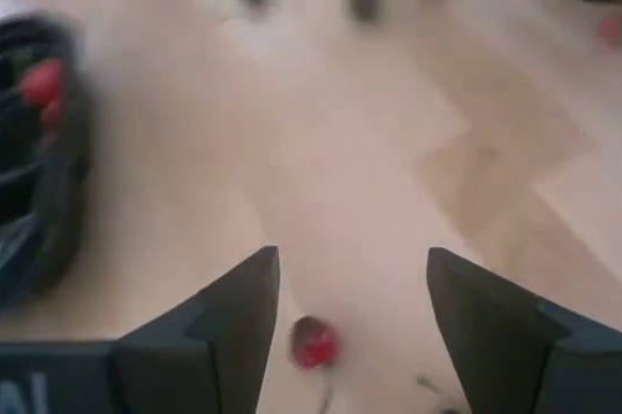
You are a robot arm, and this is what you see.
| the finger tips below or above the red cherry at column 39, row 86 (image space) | below |
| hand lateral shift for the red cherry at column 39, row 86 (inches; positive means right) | -9 |
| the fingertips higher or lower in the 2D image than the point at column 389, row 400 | higher |
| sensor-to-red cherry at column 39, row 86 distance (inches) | 11 |
